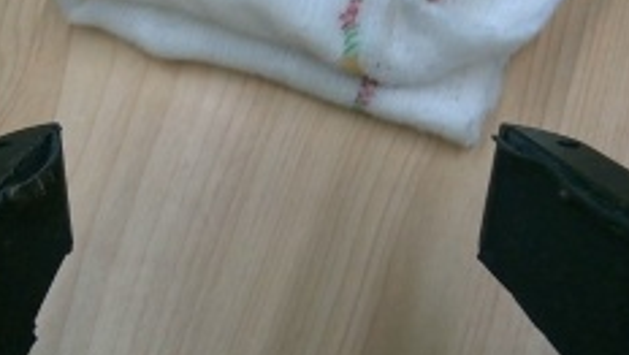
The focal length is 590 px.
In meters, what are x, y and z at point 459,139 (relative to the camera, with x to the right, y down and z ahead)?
(0.036, -0.010, 0.156)

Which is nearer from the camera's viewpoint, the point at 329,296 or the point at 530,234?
the point at 530,234

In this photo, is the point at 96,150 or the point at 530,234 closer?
the point at 530,234

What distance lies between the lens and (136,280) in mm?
153

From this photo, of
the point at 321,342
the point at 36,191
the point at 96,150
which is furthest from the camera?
the point at 96,150

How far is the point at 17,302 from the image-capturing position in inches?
3.03

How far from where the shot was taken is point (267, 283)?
0.492ft

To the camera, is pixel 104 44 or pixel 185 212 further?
pixel 104 44

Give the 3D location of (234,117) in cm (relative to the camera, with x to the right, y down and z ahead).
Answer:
(-2.3, -1.7, 16.8)

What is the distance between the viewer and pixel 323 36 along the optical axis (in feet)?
0.50

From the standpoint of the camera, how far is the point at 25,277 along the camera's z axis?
0.08m

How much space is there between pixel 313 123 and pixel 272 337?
2.31 inches

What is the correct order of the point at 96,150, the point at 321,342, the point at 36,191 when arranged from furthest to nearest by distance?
the point at 96,150, the point at 321,342, the point at 36,191

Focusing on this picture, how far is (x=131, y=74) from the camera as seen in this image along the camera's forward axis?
17.6 cm

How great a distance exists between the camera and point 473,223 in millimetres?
151

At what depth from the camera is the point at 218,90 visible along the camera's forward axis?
0.562 feet

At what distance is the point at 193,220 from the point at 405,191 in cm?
5.6

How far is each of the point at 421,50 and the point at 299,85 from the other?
3.4cm

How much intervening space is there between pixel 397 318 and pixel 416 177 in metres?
0.04

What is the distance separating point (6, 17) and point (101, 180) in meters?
0.08

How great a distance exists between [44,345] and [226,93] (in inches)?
3.39

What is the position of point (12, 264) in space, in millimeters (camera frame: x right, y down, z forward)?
(-41, 12, 76)

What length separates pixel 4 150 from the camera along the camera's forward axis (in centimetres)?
8.5
